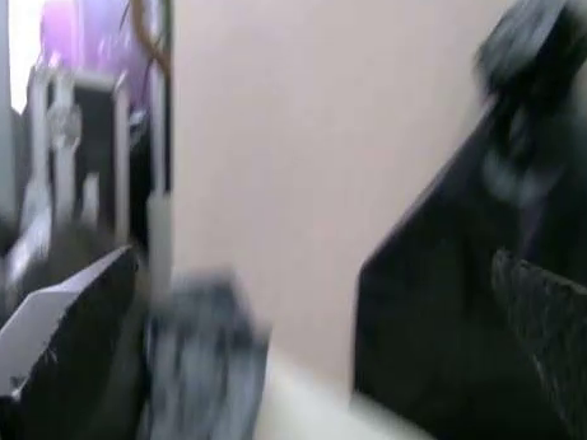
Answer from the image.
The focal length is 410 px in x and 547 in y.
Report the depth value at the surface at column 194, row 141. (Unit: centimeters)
71.5
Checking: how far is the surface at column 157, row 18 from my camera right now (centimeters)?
126.7
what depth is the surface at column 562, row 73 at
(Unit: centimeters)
31.0
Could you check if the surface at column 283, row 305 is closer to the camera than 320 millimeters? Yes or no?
no
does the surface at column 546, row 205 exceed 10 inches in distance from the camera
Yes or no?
yes
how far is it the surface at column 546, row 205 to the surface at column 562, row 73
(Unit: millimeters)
72
